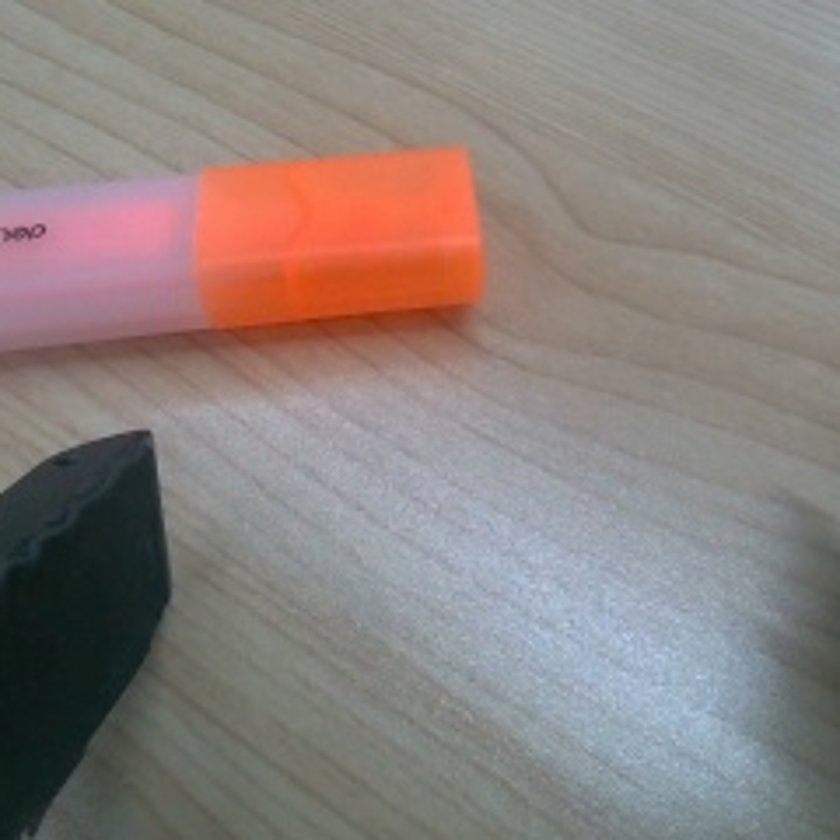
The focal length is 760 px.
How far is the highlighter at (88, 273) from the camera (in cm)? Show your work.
Actual span ≈ 2.2 cm
Opposite edges: (80, 188), (95, 338)
Span in pixels = √((95 - 80)² + (338 - 188)²) = 151 px
Distance = focal length × actual span / span in pixels = 760 × 2.2 / 151 = 11.1 cm
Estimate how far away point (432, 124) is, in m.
0.14
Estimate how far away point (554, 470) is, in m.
0.11
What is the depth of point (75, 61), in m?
0.15
